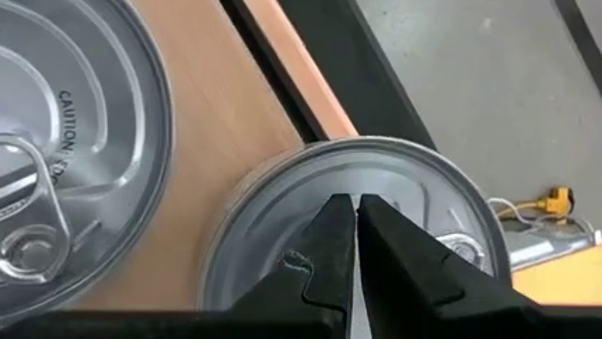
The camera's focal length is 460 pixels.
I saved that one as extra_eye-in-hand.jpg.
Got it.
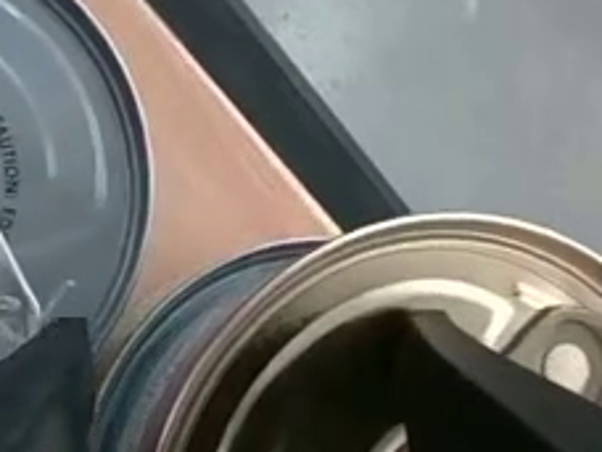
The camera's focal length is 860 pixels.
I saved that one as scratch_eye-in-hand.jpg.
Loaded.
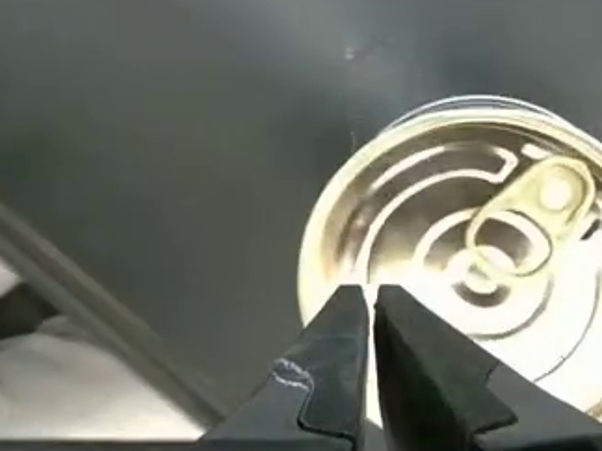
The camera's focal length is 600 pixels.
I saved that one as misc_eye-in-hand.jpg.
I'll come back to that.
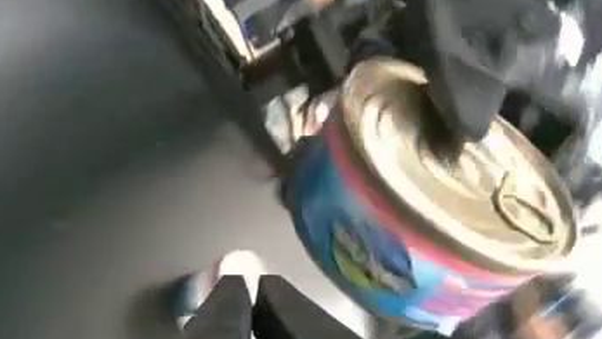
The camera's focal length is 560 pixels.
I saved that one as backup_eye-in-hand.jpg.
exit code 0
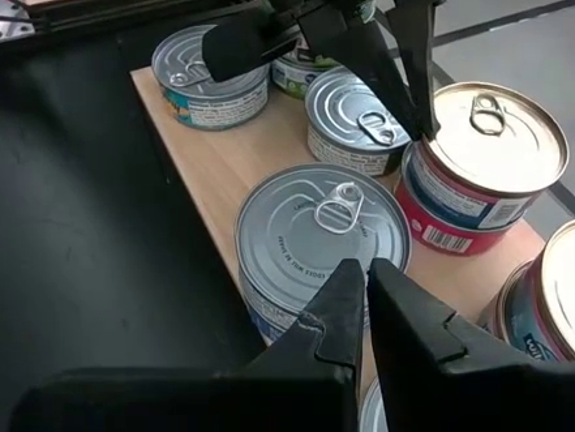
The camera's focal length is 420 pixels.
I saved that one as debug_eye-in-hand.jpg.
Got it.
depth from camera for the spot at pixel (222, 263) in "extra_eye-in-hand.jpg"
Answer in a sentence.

The spot at pixel (222, 263) in "extra_eye-in-hand.jpg" has a depth from the camera of 100 mm.

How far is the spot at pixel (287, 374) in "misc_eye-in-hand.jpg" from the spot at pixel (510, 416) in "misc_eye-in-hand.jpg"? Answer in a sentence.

distance from the spot at pixel (287, 374) in "misc_eye-in-hand.jpg" to the spot at pixel (510, 416) in "misc_eye-in-hand.jpg" is roughly 25 mm

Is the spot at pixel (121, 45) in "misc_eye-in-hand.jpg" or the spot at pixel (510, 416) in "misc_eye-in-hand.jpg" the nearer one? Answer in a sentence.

Of the spot at pixel (121, 45) in "misc_eye-in-hand.jpg" and the spot at pixel (510, 416) in "misc_eye-in-hand.jpg", the lower depth value goes to the spot at pixel (510, 416) in "misc_eye-in-hand.jpg".

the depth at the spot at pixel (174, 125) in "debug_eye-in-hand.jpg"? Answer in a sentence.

The depth of the spot at pixel (174, 125) in "debug_eye-in-hand.jpg" is 327 mm.

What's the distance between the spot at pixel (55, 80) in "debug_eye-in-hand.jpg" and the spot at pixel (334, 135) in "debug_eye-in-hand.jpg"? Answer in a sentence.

The Euclidean distance from the spot at pixel (55, 80) in "debug_eye-in-hand.jpg" to the spot at pixel (334, 135) in "debug_eye-in-hand.jpg" measures 451 mm.

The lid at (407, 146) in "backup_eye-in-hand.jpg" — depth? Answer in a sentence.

The lid at (407, 146) in "backup_eye-in-hand.jpg" has a depth from the camera of 183 mm.

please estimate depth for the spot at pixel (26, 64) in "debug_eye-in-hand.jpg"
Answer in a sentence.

Along the camera's viewing axis, the spot at pixel (26, 64) in "debug_eye-in-hand.jpg" is 583 mm out.

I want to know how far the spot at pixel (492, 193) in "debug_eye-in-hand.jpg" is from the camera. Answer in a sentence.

The spot at pixel (492, 193) in "debug_eye-in-hand.jpg" lies at roughly 214 mm from the camera.

